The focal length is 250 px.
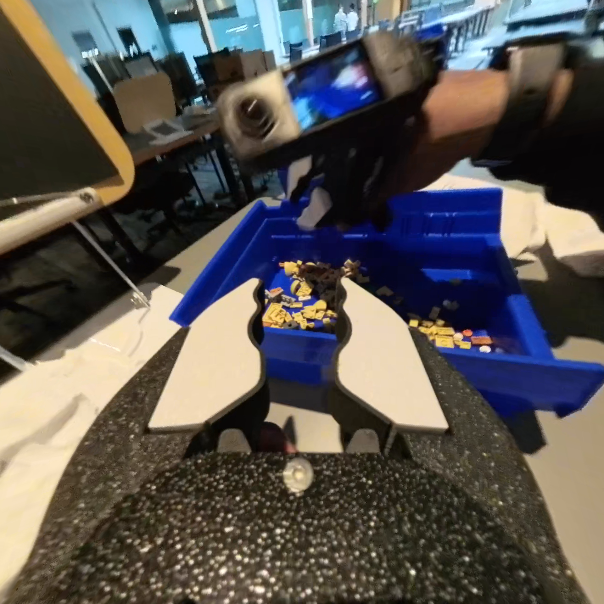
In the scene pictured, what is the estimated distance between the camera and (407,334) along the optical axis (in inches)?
3.52

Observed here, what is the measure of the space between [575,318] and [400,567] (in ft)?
1.141

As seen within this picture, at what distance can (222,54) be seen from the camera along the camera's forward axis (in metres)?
2.255

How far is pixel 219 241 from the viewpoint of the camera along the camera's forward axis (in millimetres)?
491

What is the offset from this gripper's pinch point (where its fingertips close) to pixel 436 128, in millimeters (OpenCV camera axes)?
(89, -103, 23)

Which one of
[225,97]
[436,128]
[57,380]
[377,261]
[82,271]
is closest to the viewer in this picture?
[225,97]

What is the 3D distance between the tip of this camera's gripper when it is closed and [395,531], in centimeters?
11.3

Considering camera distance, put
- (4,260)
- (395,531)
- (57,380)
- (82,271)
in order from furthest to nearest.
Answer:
(82,271) → (4,260) → (57,380) → (395,531)

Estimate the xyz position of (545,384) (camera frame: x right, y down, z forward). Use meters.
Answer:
(0.142, 0.048, 0.148)

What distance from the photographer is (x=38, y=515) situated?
175 mm

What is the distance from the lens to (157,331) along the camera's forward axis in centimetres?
34.0

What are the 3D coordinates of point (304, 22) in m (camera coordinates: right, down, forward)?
(0.039, -5.397, 4.887)

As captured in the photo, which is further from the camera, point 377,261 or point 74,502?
point 377,261

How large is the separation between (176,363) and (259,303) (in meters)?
0.044

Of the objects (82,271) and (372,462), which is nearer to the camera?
(372,462)

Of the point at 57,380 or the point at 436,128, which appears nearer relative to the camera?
the point at 436,128

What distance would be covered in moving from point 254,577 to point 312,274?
33.8 centimetres

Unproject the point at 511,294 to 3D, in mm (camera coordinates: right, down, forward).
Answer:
(190, -7, 230)

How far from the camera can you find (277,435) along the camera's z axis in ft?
0.737

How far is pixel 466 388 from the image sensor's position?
7.1 centimetres

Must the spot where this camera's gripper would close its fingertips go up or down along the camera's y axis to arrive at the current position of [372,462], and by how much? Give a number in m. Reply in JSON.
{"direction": "down", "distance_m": 0.043}

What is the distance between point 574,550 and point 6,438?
0.423 metres

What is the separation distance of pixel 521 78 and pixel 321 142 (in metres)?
0.121

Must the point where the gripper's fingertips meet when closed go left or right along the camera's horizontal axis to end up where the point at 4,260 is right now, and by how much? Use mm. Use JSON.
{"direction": "left", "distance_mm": 1277}

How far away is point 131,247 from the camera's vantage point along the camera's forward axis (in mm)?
1690

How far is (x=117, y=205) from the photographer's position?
1.746m

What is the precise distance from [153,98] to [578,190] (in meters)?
1.901
